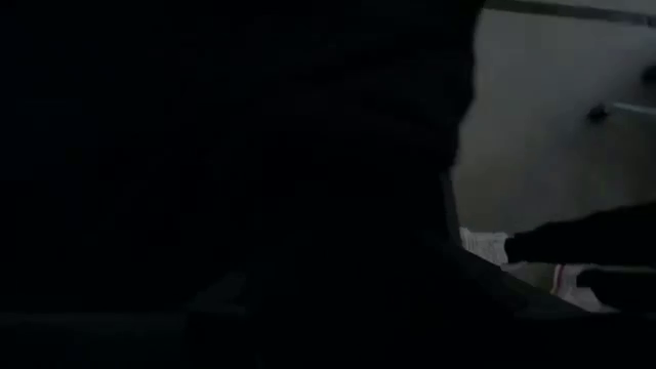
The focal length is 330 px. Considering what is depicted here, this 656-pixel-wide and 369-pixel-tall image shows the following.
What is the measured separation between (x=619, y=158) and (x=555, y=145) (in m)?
0.262

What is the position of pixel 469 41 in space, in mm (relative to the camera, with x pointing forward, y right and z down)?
(194, 82, -86)

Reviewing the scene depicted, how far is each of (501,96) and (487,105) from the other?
7.9cm

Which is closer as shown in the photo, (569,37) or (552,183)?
(552,183)

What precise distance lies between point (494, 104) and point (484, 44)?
0.274 metres

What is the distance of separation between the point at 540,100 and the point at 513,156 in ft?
0.958

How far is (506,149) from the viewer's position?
116.5 cm

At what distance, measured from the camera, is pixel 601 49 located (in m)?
1.397

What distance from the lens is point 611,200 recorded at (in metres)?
1.161

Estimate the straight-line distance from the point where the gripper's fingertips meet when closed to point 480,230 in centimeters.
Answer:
106.3

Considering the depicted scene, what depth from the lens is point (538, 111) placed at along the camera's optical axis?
1.240 meters

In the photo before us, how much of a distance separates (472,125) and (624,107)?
2.050ft

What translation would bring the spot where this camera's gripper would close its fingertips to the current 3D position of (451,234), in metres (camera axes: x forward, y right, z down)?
(0.046, 0.047, 0.003)

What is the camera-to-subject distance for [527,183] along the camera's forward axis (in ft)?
3.712

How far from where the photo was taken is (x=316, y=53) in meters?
0.175

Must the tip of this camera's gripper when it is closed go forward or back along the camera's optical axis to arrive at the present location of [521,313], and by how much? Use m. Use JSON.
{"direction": "back", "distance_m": 0.052}

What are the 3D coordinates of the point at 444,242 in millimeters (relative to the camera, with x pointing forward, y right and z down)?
(93, 32, 15)

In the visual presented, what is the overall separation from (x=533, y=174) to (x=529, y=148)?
103 millimetres

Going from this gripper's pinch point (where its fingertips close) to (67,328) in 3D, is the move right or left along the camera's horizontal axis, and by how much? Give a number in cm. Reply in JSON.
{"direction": "left", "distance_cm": 3.8}

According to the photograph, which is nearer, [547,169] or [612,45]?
[547,169]

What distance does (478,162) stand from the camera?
3.711ft

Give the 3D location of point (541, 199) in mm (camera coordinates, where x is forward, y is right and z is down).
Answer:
(1121, 720, 40)

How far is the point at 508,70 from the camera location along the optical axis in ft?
4.212

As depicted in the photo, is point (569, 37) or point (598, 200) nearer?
point (598, 200)

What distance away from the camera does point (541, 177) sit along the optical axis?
114.9 cm
